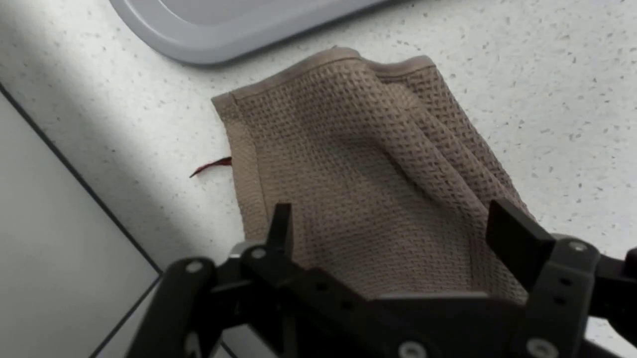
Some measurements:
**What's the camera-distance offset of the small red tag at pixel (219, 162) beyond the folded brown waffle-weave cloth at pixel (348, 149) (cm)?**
around 5.2 cm

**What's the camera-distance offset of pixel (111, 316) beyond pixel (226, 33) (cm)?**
around 7.0 cm

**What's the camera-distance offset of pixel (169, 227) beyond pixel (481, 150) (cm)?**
around 10.3 cm

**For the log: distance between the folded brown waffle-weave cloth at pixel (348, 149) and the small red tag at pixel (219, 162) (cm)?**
around 10.5 cm

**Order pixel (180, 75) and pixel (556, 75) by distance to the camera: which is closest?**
pixel (556, 75)

